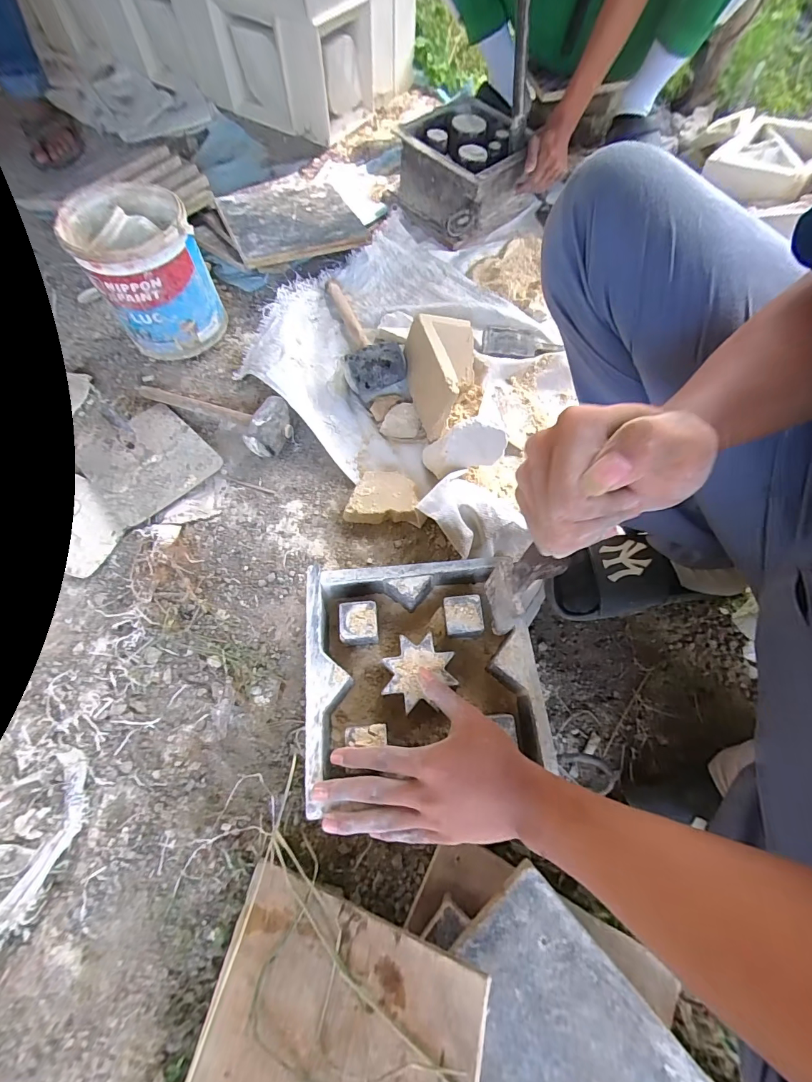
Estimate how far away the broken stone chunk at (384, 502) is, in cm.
62.7
